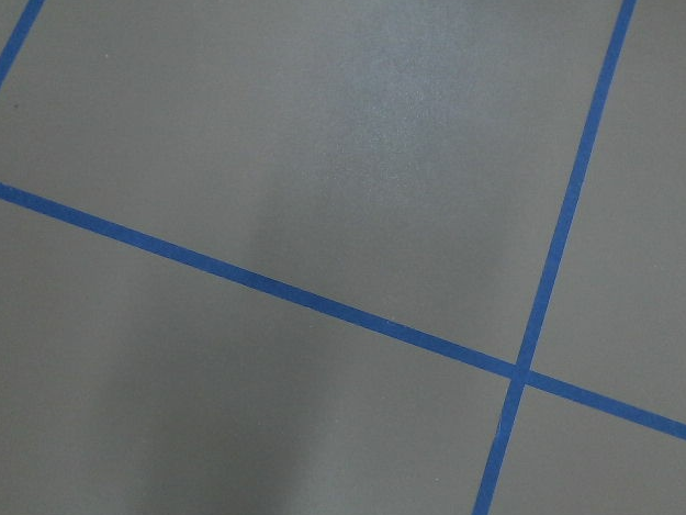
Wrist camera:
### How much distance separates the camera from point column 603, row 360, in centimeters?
35.3 centimeters.

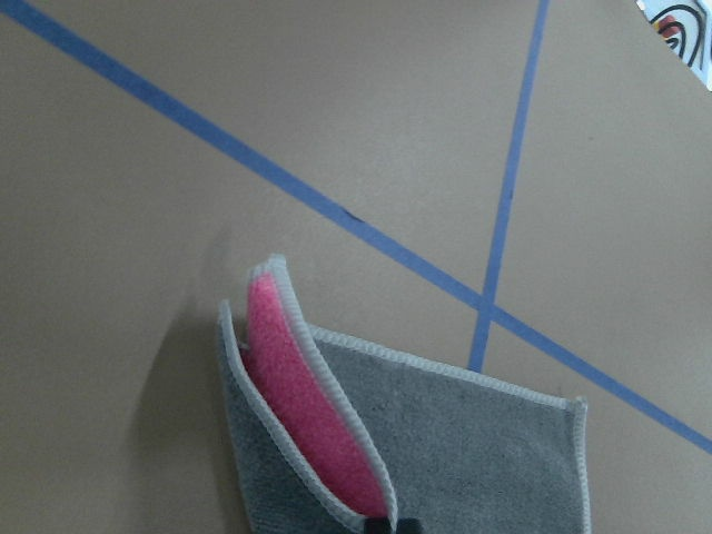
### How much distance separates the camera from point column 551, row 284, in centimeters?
32.3 centimeters.

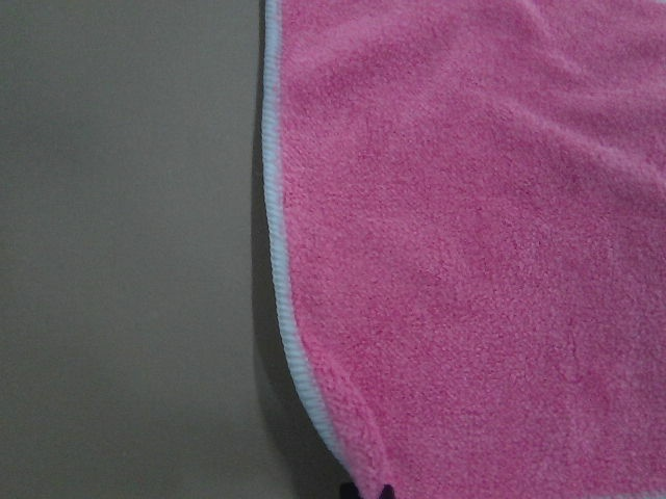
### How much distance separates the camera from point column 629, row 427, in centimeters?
18.7 centimeters.

